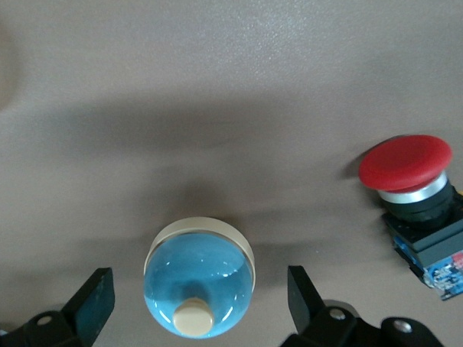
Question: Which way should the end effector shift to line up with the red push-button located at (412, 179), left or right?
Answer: Should be right.

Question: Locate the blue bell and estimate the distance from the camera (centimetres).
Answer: (200, 290), 14 cm

